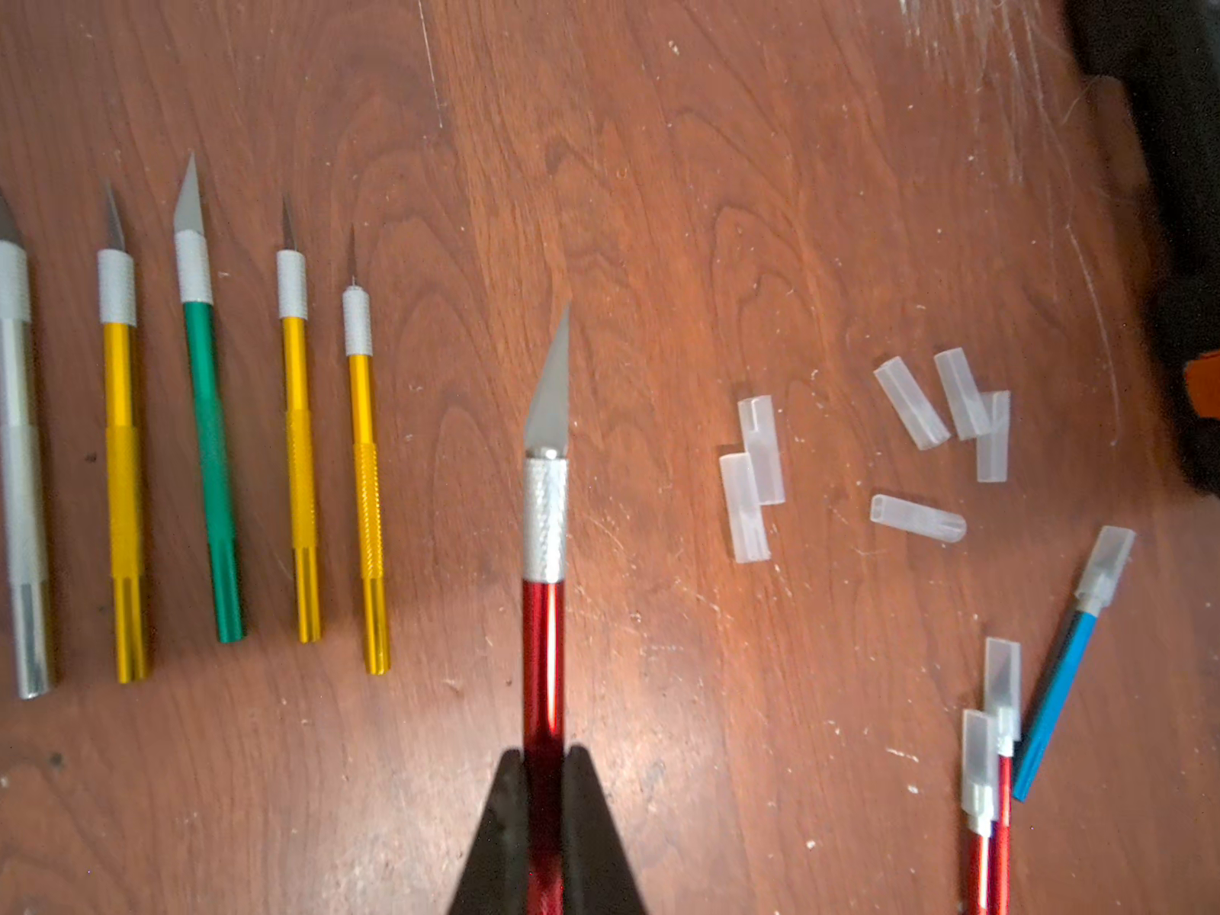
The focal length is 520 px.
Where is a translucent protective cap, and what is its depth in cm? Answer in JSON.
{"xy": [1116, 538], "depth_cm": 27.1}
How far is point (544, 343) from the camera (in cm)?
19.3
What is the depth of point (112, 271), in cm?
14.9
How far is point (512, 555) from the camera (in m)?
0.184
